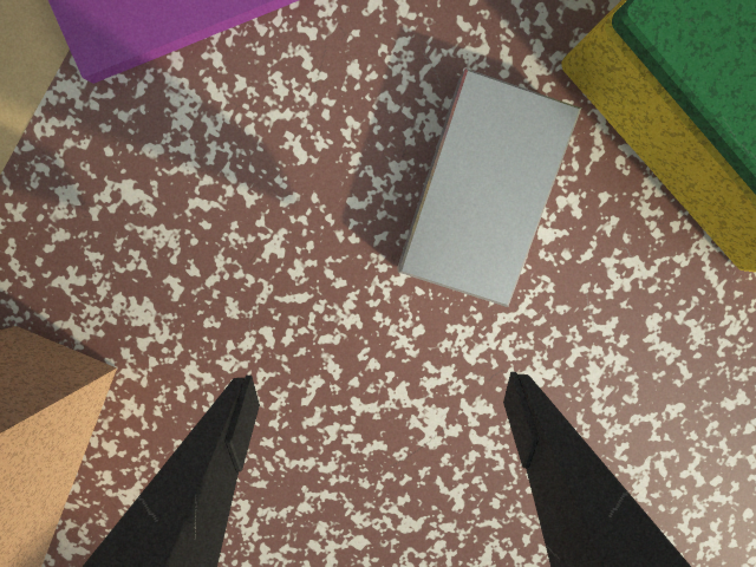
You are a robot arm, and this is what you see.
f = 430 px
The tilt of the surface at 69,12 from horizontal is 0°.
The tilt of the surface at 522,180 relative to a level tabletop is 0°.
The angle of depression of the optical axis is 82°.
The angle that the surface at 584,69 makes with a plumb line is 0°.
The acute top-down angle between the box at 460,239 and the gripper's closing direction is 72°.
